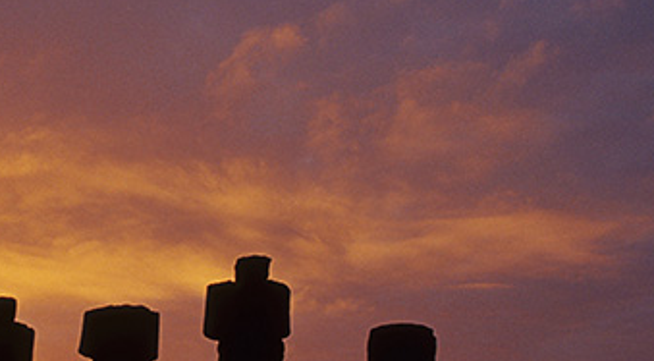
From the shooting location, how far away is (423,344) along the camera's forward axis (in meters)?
13.5

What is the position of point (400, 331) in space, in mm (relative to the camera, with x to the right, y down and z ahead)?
(770, 1609, 13532)

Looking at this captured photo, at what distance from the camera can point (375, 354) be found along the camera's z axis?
13.5 meters

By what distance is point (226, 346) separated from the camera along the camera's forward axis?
45.7 ft

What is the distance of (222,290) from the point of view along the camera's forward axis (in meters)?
14.0

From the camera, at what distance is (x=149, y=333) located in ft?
48.5

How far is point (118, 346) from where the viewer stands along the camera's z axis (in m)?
14.6

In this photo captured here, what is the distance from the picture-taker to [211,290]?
1417 cm

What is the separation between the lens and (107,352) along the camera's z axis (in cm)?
1458

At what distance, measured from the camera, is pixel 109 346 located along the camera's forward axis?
14.6 metres
